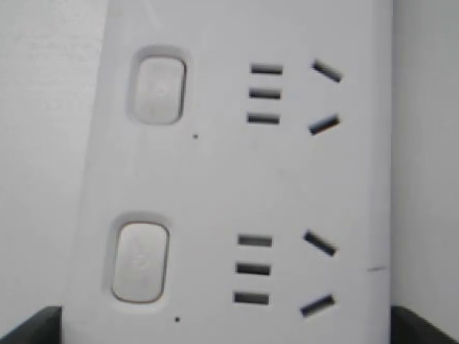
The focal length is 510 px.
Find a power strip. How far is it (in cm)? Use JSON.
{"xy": [227, 298], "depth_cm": 11.0}
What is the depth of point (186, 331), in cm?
10.9
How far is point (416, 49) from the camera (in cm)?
15.7
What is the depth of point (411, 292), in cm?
14.0
